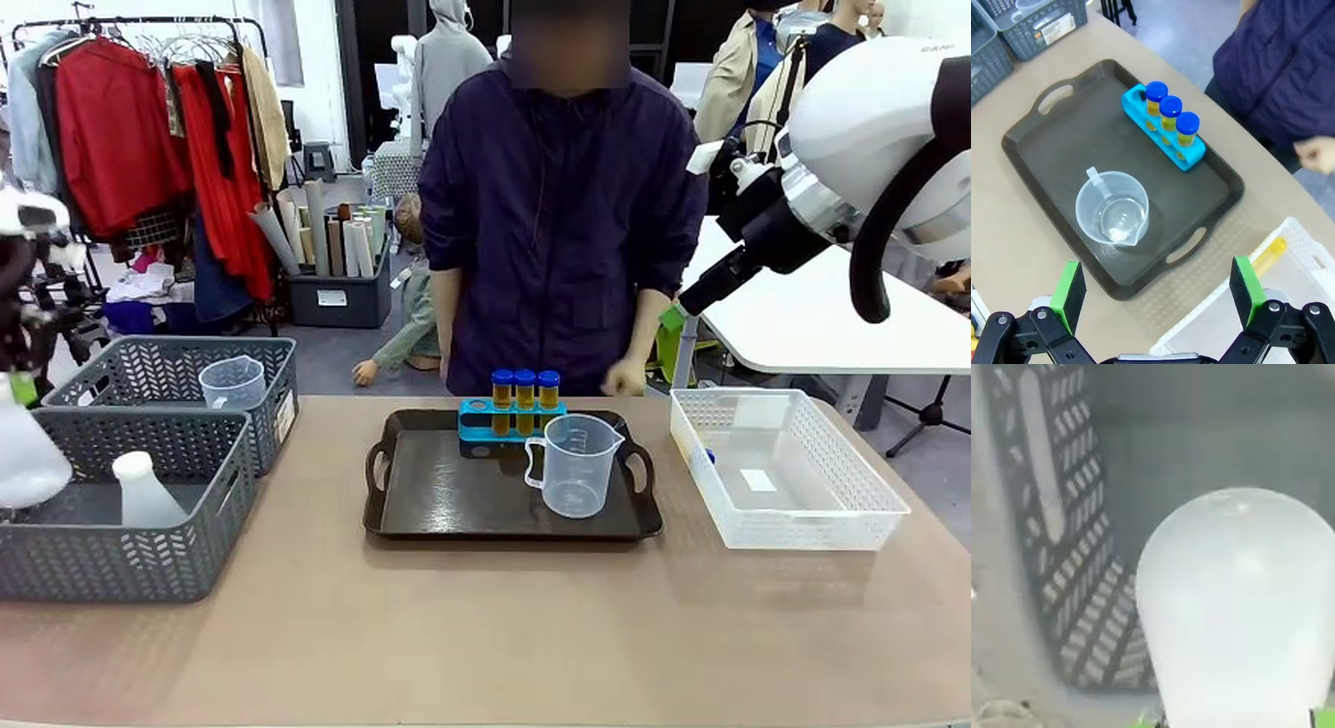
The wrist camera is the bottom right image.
the spot at (1251, 525) or the whitish conical flask @ (1238, 602) in front ... The whitish conical flask @ (1238, 602).
farther from viewpoint the spot at (1110, 682) vs the spot at (1202, 440) ... The spot at (1202, 440).
farther of the spot at (971, 613) and the spot at (1132, 411) ... The spot at (971, 613).
3D dist the whitish conical flask @ (1238, 602) to the spot at (1160, 485) ... 20.5cm.
viewer distance to the spot at (1160, 485) ... 38.1cm.
the spot at (971, 685) camera distance ... 166.1cm.
dist the spot at (1251, 525) to the spot at (1202, 440) ... 16.1cm.
